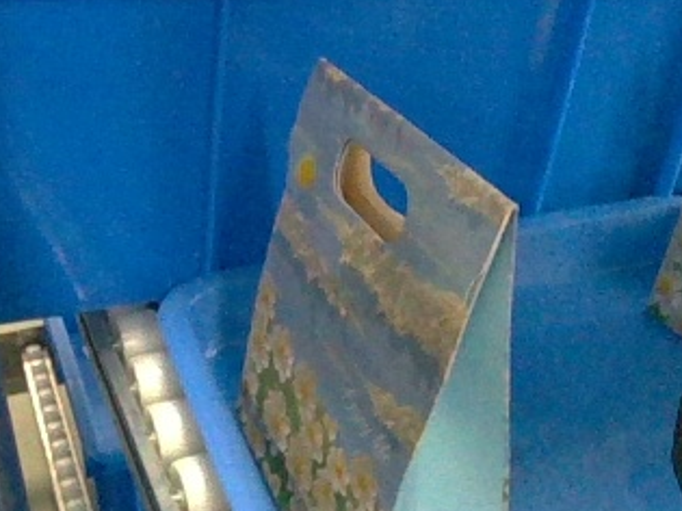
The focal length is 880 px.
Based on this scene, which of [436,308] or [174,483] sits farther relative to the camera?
[174,483]

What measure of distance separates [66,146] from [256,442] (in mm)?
142

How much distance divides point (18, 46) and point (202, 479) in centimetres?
18.0

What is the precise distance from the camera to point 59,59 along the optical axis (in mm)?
330

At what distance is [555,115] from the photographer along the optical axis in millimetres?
468

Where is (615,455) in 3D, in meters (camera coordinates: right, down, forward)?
(0.110, 0.081, 0.370)

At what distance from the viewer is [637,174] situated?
1.733ft

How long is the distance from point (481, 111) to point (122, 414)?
230mm

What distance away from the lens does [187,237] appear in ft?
1.314

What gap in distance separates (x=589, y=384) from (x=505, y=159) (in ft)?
0.424

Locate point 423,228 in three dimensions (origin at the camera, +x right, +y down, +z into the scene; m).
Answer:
(0.022, -0.008, 0.242)

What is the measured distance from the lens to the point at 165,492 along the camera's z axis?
34.5 centimetres

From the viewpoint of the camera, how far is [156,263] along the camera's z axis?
400mm

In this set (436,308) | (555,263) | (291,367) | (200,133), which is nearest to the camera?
(436,308)

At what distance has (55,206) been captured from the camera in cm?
36.1

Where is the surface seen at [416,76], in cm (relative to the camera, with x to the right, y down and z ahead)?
(3.5, -8.5, 42.1)

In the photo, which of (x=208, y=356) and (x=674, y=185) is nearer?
(x=208, y=356)

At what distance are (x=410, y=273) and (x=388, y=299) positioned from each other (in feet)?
0.041

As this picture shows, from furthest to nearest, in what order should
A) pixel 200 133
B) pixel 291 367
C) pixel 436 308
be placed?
pixel 200 133
pixel 291 367
pixel 436 308

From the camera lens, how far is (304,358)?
304 mm

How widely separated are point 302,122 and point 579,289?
0.232 metres

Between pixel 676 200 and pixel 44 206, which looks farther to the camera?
pixel 676 200

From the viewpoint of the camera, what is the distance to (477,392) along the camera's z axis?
0.797ft
